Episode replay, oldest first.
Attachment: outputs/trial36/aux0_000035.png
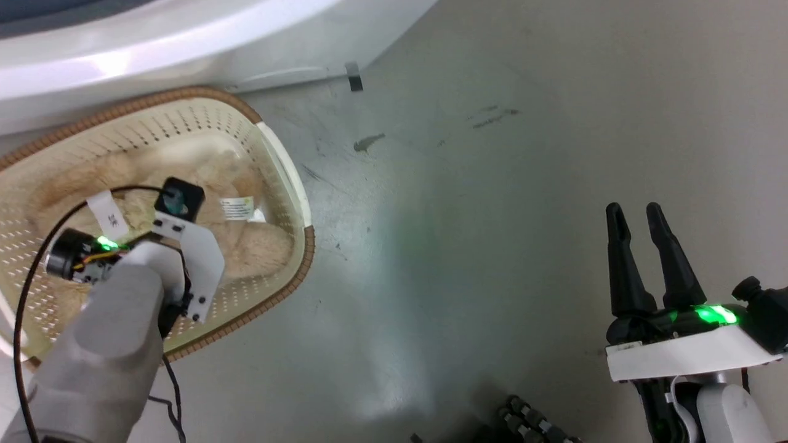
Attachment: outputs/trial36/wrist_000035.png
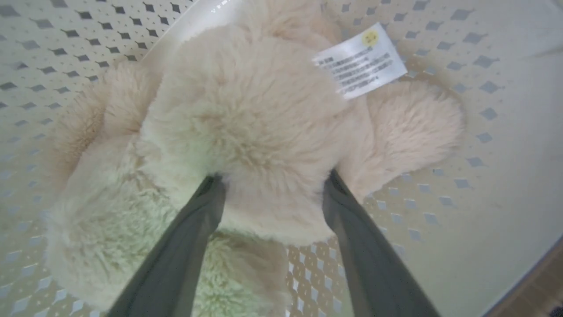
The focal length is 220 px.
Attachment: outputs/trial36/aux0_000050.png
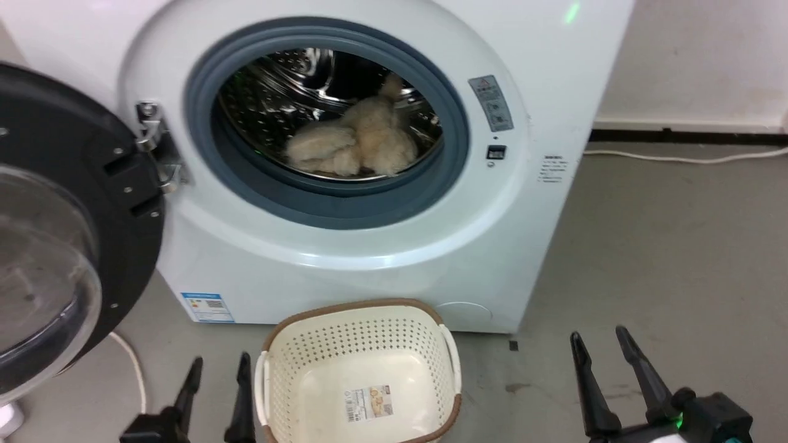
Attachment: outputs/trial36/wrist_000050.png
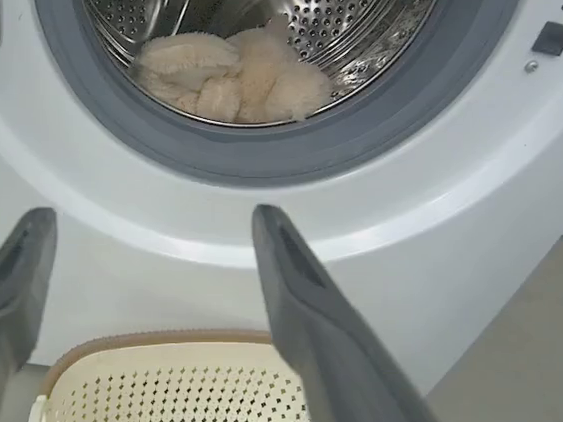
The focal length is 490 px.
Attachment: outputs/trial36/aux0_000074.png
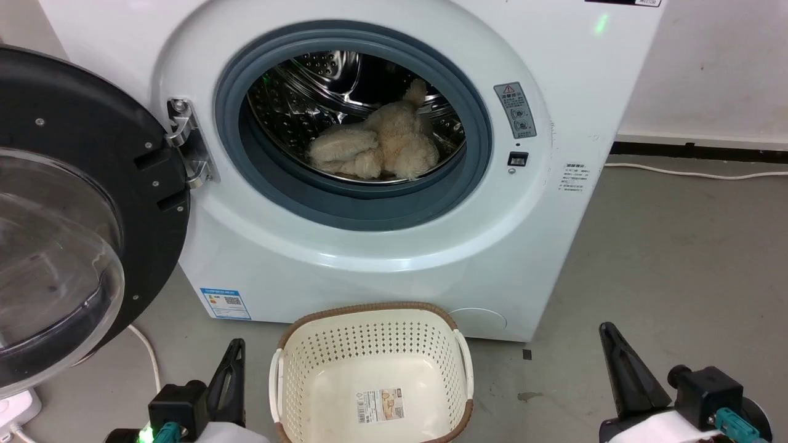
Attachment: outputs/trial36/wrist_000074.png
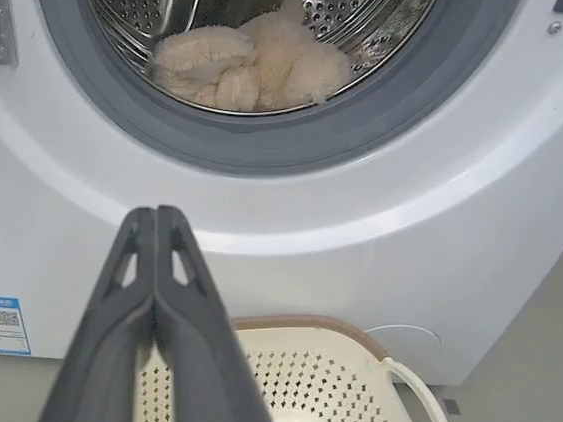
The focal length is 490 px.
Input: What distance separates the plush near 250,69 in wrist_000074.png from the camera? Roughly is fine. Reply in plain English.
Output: The camera is 524 millimeters from the plush near 250,69 in wrist_000074.png.
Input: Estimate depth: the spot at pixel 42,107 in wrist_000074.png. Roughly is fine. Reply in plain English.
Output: It's about 386 millimeters away.
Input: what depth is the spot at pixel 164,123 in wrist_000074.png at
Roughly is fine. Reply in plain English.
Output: That's 415 millimeters.
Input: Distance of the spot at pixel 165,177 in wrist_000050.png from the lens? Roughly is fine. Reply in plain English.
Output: Looks like 435 millimeters.
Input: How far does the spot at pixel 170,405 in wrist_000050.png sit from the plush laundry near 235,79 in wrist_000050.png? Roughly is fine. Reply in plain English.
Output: Around 369 millimeters.
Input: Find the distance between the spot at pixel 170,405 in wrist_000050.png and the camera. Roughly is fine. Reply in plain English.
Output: 540 millimeters, roughly.
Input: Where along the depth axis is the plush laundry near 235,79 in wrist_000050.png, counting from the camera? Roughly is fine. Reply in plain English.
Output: Close to 526 millimeters.
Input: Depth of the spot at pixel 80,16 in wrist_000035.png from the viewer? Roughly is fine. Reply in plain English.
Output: It's about 148 millimeters away.
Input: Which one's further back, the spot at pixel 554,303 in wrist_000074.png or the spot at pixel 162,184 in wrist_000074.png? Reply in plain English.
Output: The spot at pixel 554,303 in wrist_000074.png, it's more distant.
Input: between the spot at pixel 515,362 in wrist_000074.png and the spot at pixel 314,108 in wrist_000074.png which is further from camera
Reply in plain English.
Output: The farther one is the spot at pixel 515,362 in wrist_000074.png.
